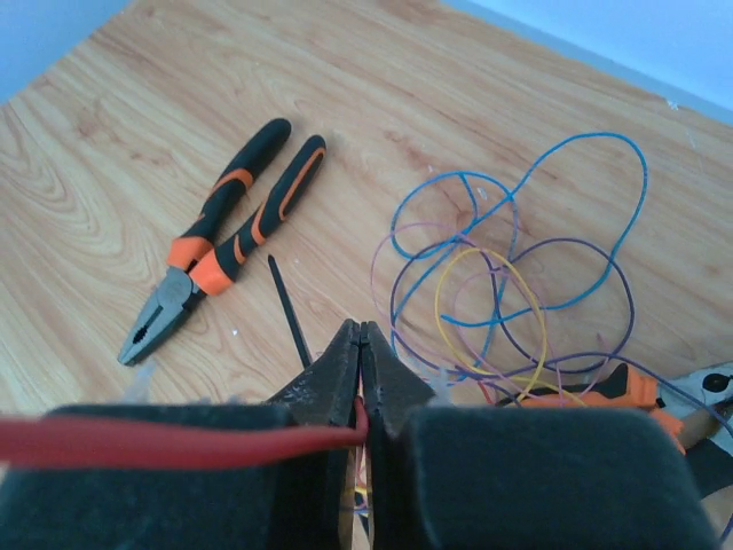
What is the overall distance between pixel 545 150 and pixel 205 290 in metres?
0.244

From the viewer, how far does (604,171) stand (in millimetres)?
286

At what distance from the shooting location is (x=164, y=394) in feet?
0.913

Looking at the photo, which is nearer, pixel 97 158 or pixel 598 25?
pixel 598 25

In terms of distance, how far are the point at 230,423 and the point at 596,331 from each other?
0.846 ft

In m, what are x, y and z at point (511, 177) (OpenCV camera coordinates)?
(0.099, -0.063, 0.296)

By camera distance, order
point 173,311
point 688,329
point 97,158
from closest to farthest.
point 688,329 < point 173,311 < point 97,158

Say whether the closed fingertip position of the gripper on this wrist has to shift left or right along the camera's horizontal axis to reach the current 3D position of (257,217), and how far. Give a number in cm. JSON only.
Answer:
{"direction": "left", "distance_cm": 6.3}

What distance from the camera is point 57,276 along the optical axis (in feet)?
1.084

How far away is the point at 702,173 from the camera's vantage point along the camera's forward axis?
0.273m

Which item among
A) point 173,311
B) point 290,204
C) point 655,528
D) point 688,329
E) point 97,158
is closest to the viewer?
point 655,528

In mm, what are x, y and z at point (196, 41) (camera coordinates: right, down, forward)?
(-155, -214, 411)

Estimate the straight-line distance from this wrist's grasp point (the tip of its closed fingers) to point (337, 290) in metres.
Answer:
0.138

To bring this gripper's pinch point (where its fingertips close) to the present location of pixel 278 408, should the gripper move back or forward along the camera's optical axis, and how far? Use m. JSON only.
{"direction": "back", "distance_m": 0.115}

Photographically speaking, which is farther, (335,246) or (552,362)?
(335,246)

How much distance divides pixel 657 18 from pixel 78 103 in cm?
47.1

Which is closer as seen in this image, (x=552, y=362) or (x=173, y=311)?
(x=552, y=362)

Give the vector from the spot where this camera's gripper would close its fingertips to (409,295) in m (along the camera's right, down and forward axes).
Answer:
(0.035, -0.005, 0.127)

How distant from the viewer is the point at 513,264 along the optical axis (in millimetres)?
272

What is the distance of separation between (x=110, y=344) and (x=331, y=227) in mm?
170

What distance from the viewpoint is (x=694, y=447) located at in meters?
0.212

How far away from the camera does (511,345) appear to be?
253mm

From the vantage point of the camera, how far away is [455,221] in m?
0.290

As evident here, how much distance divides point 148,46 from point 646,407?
0.489 m

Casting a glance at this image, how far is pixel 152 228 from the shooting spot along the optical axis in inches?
13.08

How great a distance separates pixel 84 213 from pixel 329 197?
0.201 m

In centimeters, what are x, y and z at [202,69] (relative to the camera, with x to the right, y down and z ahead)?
(-14.4, -18.1, 39.4)
